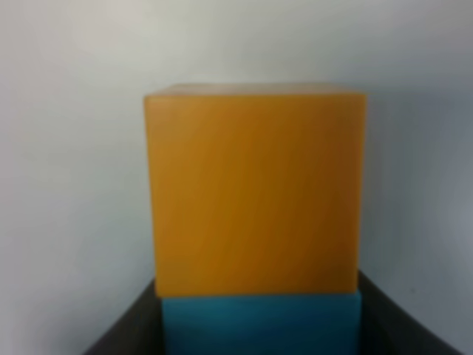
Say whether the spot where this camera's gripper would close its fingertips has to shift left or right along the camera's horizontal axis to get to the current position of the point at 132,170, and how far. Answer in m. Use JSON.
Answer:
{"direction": "left", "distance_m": 0.034}

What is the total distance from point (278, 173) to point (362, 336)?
45 millimetres

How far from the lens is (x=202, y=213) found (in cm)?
9.4

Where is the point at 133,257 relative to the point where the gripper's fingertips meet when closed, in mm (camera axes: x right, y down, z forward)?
(-35, -5, 20)

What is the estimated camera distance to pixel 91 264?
0.14 m

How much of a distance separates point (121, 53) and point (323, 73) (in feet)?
0.19

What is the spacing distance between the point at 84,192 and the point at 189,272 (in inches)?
2.11

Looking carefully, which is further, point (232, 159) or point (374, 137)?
point (374, 137)

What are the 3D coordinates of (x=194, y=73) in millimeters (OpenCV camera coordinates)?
(-13, -30, 128)

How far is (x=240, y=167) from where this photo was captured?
0.09m

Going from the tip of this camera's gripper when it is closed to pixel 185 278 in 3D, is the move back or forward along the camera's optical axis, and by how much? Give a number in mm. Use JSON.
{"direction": "back", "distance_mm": 21}

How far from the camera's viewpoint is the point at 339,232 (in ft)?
0.31

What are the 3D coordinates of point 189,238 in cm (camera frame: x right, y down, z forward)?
(-1.0, 1.3, 9.6)

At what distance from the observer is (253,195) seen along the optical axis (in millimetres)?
93

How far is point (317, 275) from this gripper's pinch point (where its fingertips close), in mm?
28

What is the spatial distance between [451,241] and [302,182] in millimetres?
71

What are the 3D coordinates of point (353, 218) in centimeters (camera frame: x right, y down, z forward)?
(2.4, 0.8, 9.5)

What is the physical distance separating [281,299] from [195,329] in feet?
0.07

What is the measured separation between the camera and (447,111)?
128mm

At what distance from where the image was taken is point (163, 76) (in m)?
0.13

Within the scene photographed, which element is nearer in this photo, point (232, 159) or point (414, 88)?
point (232, 159)

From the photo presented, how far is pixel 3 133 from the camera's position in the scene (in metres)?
0.13

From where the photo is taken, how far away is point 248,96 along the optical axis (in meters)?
0.09

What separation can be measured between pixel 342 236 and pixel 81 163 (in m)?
0.08

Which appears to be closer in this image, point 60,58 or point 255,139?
point 255,139
